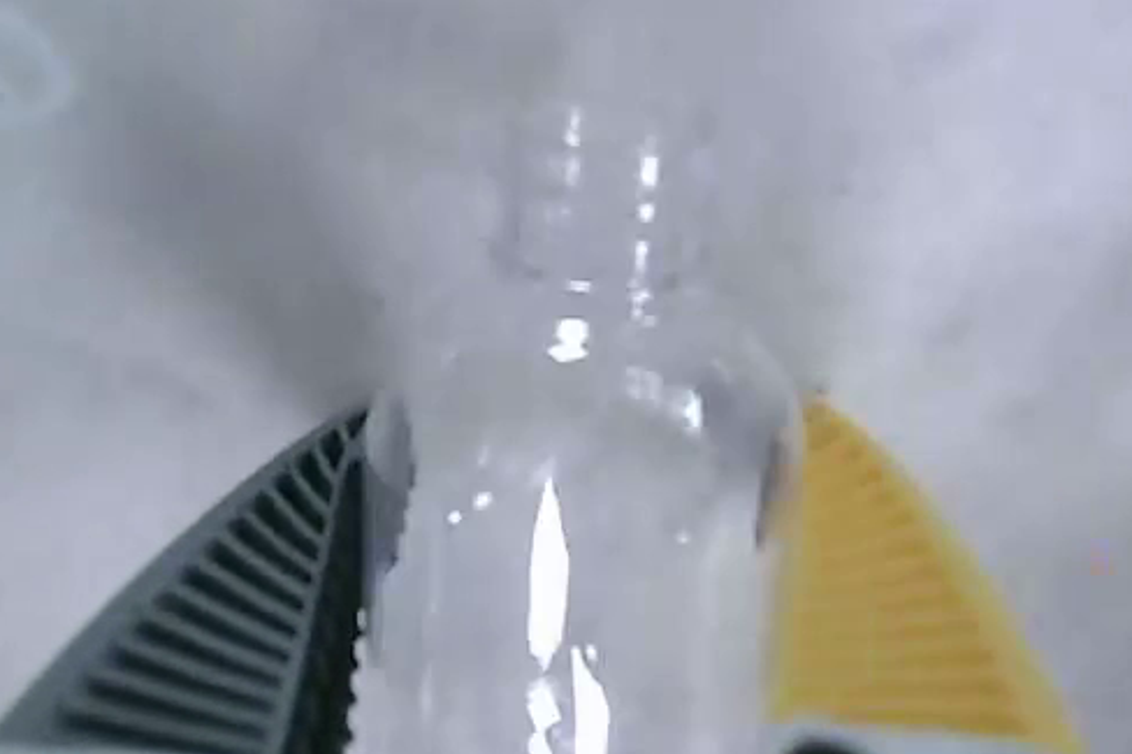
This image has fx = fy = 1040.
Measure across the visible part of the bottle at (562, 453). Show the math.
Physical size ≈ 4.7 cm
Edges: (368, 443), (792, 466)
Size in pixels = √((792 - 368)² + (466 - 443)²) = 425 px
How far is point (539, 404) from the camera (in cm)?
11.9
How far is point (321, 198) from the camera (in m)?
0.114
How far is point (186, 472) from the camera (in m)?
0.126
